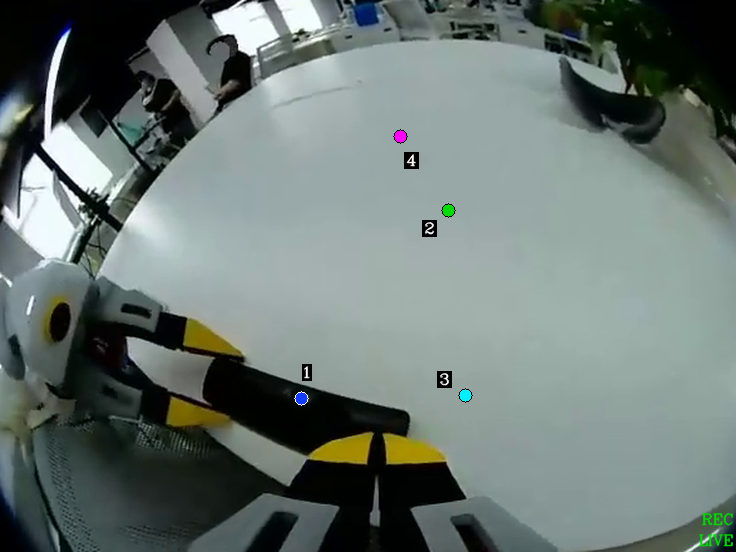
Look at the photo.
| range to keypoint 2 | 191 millimeters. |
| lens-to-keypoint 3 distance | 123 millimeters. |
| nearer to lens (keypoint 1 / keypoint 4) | Keypoint 1. |
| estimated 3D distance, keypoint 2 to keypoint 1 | 164 millimeters. |
